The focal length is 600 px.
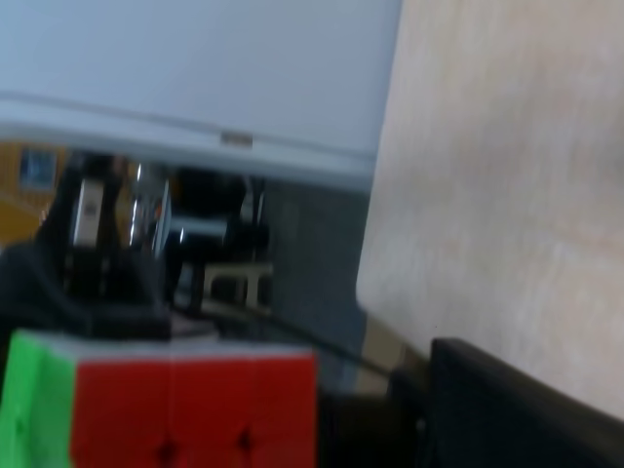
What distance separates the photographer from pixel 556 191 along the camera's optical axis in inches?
19.53

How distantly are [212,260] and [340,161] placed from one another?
9.350 feet

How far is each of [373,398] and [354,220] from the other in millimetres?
1954

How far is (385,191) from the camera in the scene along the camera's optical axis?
0.751m

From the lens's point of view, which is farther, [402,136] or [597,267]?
[402,136]

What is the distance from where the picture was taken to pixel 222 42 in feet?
2.590

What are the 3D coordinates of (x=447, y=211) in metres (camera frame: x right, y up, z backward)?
(0.135, 0.037, -0.625)

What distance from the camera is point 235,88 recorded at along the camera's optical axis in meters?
0.791

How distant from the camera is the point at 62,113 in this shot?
0.709 meters

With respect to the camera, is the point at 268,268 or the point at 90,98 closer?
the point at 90,98

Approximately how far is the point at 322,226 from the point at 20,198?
241.0 cm

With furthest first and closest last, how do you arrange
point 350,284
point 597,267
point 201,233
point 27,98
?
point 201,233 → point 350,284 → point 27,98 → point 597,267

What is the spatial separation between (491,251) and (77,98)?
1.692 ft

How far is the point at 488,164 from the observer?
0.576 m

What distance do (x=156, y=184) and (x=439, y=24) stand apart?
2820mm

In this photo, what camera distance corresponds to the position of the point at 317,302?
2841 millimetres

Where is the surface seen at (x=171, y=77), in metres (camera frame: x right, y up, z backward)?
(-0.186, 0.215, -0.766)

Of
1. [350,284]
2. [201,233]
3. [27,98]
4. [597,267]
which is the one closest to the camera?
[597,267]

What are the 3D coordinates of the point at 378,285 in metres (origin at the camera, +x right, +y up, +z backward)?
(0.078, -0.049, -0.761)

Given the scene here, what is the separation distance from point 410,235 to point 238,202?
9.631 ft

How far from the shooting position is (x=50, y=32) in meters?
0.728

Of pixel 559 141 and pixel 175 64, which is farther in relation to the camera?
pixel 175 64

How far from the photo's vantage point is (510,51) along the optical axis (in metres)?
0.585
